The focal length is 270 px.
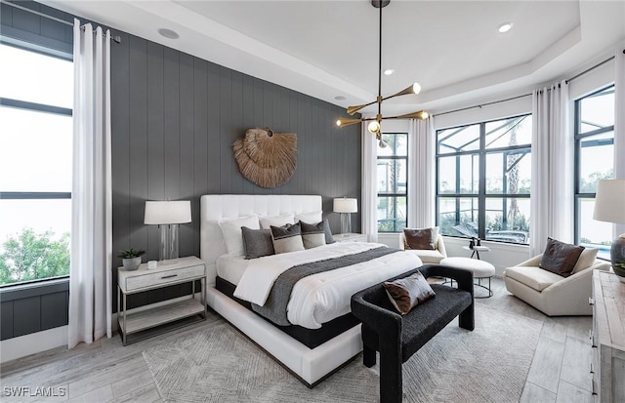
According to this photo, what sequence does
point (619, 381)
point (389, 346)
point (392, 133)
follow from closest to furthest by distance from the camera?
1. point (619, 381)
2. point (389, 346)
3. point (392, 133)

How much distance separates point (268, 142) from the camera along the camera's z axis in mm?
4211

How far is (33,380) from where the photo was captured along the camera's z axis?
85.0 inches

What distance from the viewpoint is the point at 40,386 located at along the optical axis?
6.83ft

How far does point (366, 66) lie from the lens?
4.12 meters

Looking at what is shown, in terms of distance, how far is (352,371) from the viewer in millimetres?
2256

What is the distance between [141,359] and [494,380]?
2.99 metres

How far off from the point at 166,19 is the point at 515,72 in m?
4.77

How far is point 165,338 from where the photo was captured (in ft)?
9.16

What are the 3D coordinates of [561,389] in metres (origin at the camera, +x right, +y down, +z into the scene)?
(1.86, 1.41, 2.03)

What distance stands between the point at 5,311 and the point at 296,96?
14.3ft

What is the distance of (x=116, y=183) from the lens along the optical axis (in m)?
2.95

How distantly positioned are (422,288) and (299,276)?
1189mm

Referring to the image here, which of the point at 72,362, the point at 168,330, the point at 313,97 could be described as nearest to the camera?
the point at 72,362

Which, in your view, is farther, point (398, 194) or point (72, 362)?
point (398, 194)

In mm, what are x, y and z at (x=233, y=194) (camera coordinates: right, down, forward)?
(-1131, -98, 3908)

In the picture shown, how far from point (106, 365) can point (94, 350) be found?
0.35 m

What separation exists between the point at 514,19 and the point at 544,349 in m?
3.41

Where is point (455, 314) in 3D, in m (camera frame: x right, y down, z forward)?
(1.32, 1.05, 2.51)

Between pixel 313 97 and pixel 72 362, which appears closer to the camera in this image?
pixel 72 362

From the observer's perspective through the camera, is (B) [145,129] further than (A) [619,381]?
Yes

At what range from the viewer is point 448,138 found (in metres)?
5.73

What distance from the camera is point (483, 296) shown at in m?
3.92
